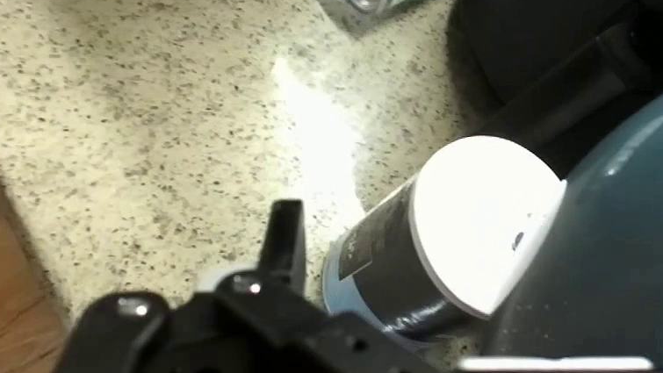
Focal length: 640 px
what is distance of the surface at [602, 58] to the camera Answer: Maybe 32.3 centimetres.
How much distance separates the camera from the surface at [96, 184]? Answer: Somewhere near 37.6 centimetres.
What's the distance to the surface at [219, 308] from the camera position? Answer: It's 11.4 centimetres away.
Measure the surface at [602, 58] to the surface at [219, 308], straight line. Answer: It's about 27.7 centimetres.
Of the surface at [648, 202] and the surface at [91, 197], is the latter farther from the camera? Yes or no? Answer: yes
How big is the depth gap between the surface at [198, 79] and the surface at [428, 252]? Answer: About 14.7 centimetres further away.
